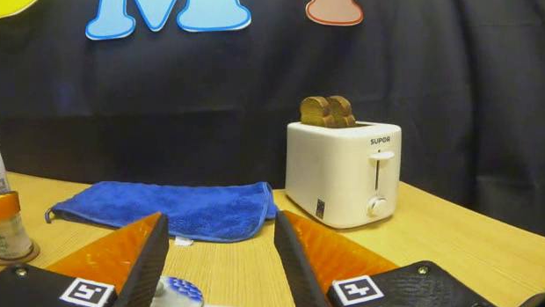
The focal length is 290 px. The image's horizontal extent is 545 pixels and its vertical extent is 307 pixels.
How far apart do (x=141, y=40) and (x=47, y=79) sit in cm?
26.2

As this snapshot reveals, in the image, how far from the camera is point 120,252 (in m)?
0.102

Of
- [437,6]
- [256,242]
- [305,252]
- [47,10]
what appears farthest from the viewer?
[437,6]

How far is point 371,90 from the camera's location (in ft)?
2.260

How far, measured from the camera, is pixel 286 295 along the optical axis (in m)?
0.266

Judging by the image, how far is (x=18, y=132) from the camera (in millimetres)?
494

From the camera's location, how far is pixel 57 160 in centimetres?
53.9

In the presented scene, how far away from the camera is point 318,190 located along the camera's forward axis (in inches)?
17.38

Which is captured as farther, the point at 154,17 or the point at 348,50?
the point at 348,50

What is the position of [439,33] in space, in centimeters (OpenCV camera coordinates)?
(45.5, -30.6, 57.3)

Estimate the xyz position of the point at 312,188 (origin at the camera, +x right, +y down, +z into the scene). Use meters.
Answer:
(0.068, 0.068, 0.467)

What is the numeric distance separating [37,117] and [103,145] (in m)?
0.198

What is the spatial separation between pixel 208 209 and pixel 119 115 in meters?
0.327

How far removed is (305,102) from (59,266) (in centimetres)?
51.3

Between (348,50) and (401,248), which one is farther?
(348,50)

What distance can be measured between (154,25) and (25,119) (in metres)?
0.429

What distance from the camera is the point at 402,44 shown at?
2.203 ft

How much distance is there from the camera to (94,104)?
527 mm

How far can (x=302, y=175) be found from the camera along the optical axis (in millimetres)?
505

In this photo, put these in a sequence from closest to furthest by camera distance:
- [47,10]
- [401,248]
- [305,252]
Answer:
1. [305,252]
2. [401,248]
3. [47,10]

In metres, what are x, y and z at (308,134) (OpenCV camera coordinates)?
(0.062, -0.035, 0.471)

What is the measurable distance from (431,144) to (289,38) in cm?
46.4

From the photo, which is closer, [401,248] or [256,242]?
[401,248]
